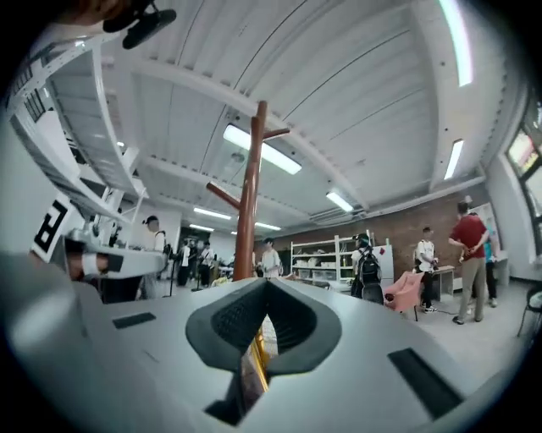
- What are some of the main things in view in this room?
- People, shelves, ceiling lights, a pink chair, a brown post with pegs, a gripper
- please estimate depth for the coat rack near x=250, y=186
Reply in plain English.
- Maybe 0.8 feet.
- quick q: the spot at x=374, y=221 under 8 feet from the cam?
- No.
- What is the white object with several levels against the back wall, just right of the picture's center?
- It is a white shelving unit with items on it.
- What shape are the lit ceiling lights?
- They are long, narrow rectangles.
